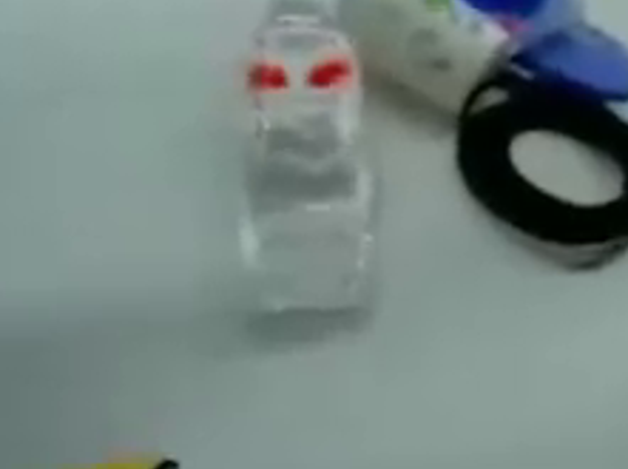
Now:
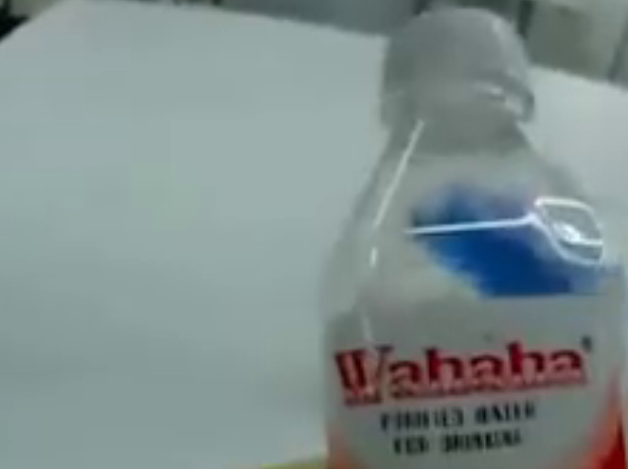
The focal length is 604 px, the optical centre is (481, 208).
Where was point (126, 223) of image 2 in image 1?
out of view
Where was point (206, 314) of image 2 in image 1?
[198, 39]
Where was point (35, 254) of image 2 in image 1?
[31, 19]
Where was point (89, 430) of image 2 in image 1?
[103, 147]
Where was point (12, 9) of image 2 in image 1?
out of view
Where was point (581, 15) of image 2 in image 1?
out of view
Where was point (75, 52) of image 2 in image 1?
out of view
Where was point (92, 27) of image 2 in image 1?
out of view
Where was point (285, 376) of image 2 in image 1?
hidden
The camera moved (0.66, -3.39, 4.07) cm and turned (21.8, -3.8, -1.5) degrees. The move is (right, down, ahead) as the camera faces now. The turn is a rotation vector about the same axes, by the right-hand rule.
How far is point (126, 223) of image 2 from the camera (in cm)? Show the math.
In image 1: out of view, so can't triangulate
Depth by eye ≈ 34.5 cm
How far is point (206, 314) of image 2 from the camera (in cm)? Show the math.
In image 1: (198, 39)
Lens distortion: too large to triangulate
Depth by eye ≈ 30.1 cm
